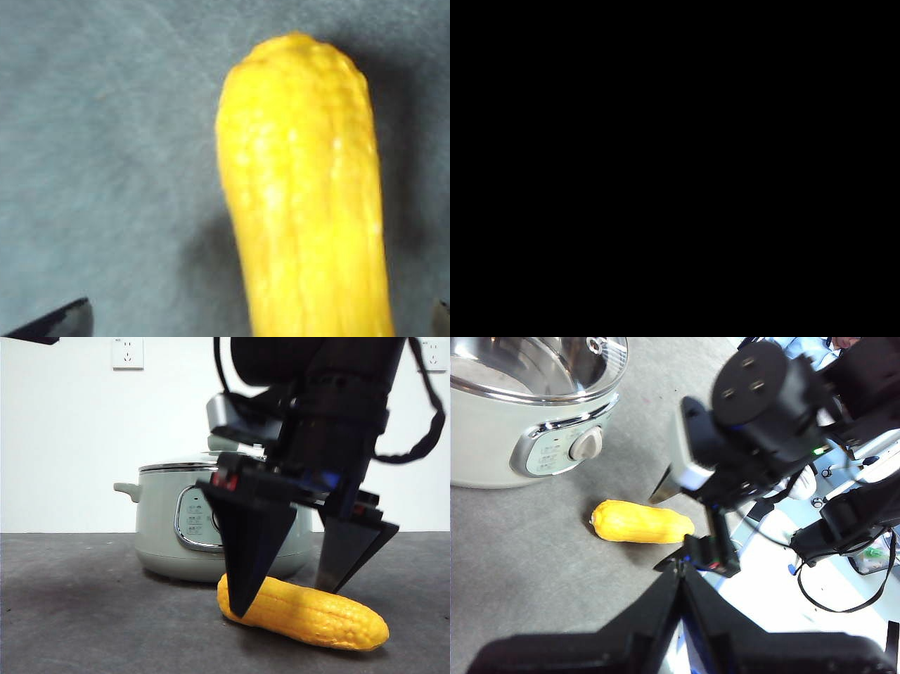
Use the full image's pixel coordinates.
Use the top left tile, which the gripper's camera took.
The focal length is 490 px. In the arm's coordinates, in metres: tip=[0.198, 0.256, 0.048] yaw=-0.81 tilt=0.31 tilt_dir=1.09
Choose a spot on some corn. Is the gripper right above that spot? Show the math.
Corn: at (313, 253)
Where the gripper would land: (276, 335)
Offset right in the image ≈ 0.009 m
Offset up in the image ≈ 0.021 m
Image right, in the arm's axes = (cos(yaw), sin(yaw)) = (cos(-0.81), sin(-0.81)) = (0.689, -0.724)
Image up, in the arm's axes = (-sin(yaw), cos(yaw)) = (0.724, 0.689)
Move = offset right · image right + offset up · image up = 0.009 · (0.689, -0.724) + 0.021 · (0.724, 0.689) = (0.021, 0.008) m
Goal = tip + move = (0.198, 0.256) + (0.021, 0.008) = (0.219, 0.264) m
Distance to move = √(0.021² + 0.008²) = 0.022 m
Lined up (within 0.02 m)? 0.022 ≥ 0.02, so no
